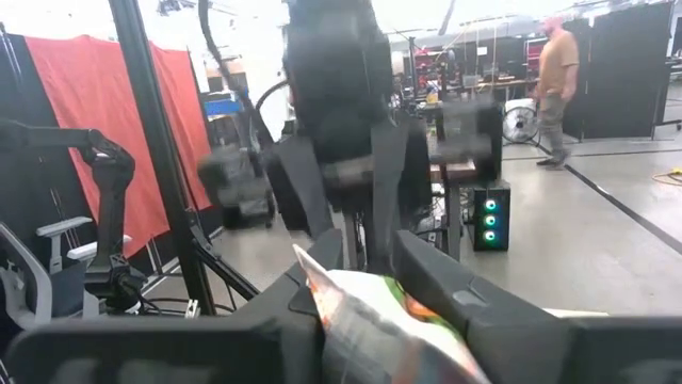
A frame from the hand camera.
Query: what depth is point (597, 52) at
Answer in cm. Format: JSON
Result: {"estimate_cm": 475}
Query: How far off is point (82, 217) from point (597, 52)? Answer in cm. Format: JSON
Result: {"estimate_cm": 618}
Query: How far into the scene is point (501, 22), counting from the camera? Answer in cm. Format: JSON
Result: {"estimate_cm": 486}
Query: What's the camera's distance to point (324, 292)? Answer in cm. Format: JSON
Result: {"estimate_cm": 7}
Query: Would point (82, 217) be more than 160 centimetres from the camera in this shot? Format: JSON
Result: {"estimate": true}
Query: Which one is closer to the lens, point (386, 131) or point (19, 168), in this image? Format: JSON
Result: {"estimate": "point (386, 131)"}
